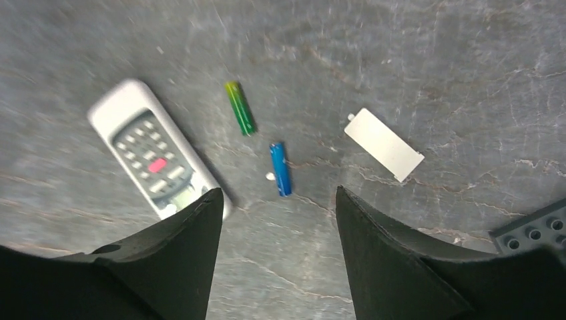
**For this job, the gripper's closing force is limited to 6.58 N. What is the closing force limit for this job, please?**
6.58 N

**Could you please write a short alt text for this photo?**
Several small objects lie spread out on a dark, veined surface beneath an open black gripper.

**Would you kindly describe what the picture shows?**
A wrist-camera view shows a white handset with buttons, a green and a blue cylinder, a white rectangular object and part of a dark studded piece on a grey veined surface, with two black gripper fingers at the bottom.

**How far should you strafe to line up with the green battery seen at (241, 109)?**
Best guess: 3.0cm to the left.

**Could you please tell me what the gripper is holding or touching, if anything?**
The gripper's jaws are open and do not appear to be holding anything.

